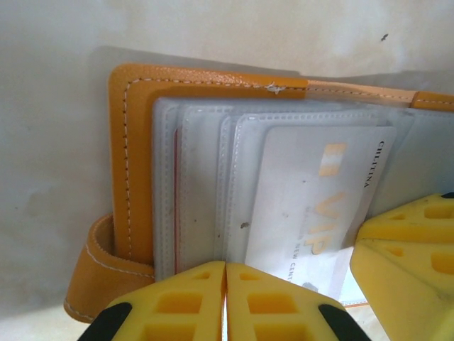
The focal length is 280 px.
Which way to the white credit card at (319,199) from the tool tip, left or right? Right.
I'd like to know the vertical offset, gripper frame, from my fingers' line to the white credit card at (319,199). 2.4 cm up.
